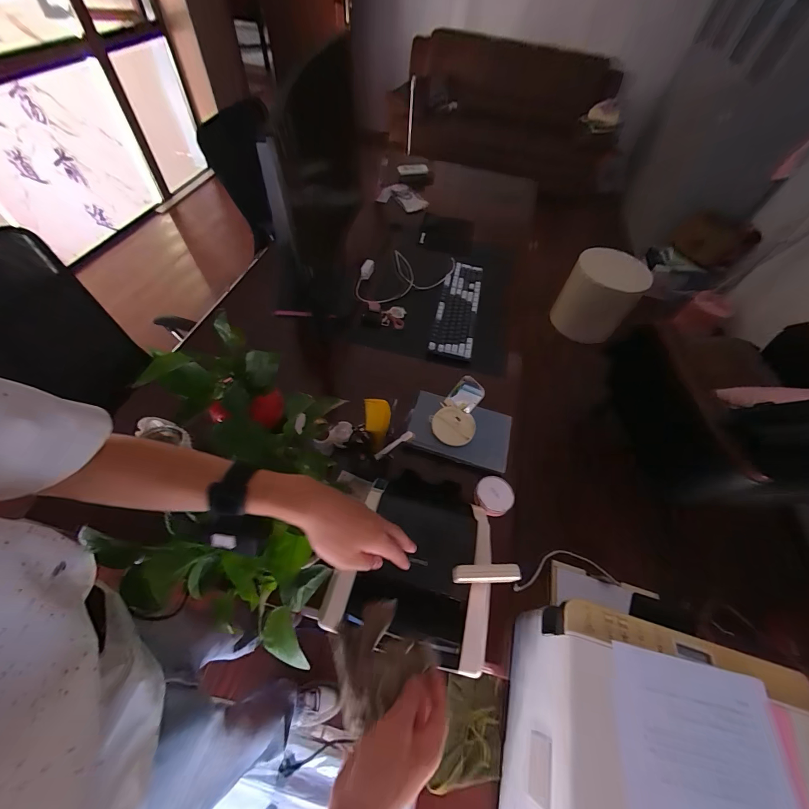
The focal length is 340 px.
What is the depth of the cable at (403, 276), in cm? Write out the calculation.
Edge pixels: (354, 292), (454, 259)
Actual size ≈ 34.8 cm
Size in pixels = √((454 − 354)² + (292 − 259)²) = 105 px
Distance = focal length × actual size ÷ size in pixels = 340 × 34.8 ÷ 105 = 112.7 cm
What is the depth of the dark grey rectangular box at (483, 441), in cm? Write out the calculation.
Edge pixels: (408, 418), (509, 447)
Actual size ≈ 24.4 cm
Size in pixels = √((509 − 408)² + (447 − 418)²) = 105 px
Distance = focal length × actual size ÷ size in pixels = 340 × 24.4 ÷ 105 = 79.0 cm
